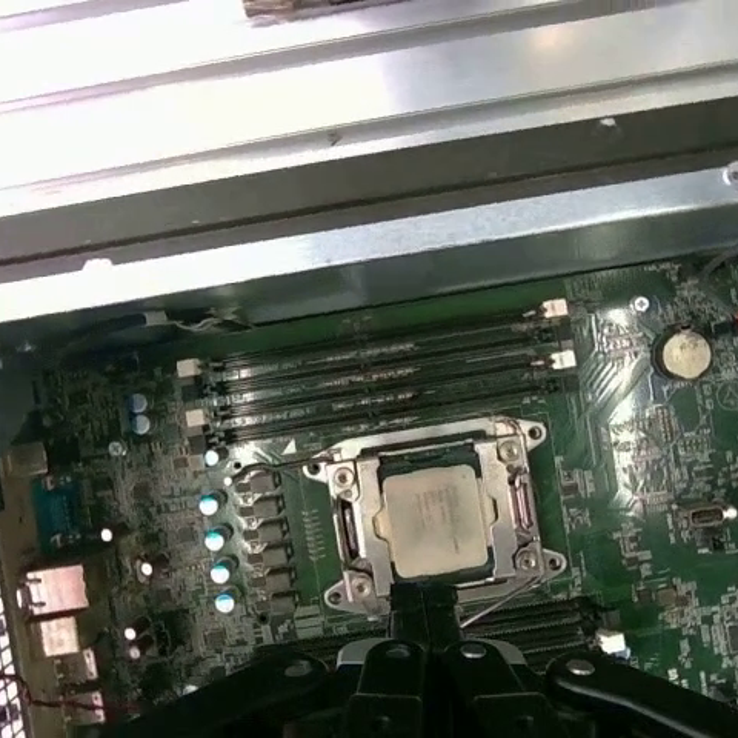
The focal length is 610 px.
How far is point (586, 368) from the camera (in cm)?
25.6
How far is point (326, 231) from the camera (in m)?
0.11
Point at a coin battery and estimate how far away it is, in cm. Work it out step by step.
Location: (683, 352)
Edges: (652, 351), (712, 355)
Size in the image = sqrt((712 - 652)**2 + (355 - 351)**2) = 60 px
True size ~ 2.4 cm
Distance from the camera = focal length * true size / size in the image = 610 * 2.4 / 60 = 24.4 cm
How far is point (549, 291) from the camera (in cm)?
25.5
